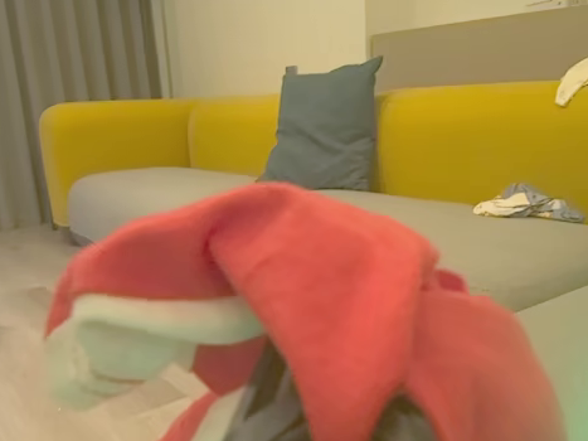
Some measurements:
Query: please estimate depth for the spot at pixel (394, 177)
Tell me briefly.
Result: 1.96 m.
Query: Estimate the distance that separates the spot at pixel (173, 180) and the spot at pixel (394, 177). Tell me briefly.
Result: It comes to 0.85 m.
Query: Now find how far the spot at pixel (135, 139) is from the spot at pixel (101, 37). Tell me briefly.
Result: My estimate is 1.11 m.
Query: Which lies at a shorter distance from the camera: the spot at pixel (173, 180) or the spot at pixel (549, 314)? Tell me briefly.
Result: Should be the spot at pixel (549, 314).
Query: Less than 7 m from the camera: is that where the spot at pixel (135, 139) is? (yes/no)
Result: yes
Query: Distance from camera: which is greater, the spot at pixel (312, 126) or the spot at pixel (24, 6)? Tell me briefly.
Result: The spot at pixel (24, 6) is the farther one.
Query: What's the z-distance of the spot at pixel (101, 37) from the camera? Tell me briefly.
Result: About 3.75 m.
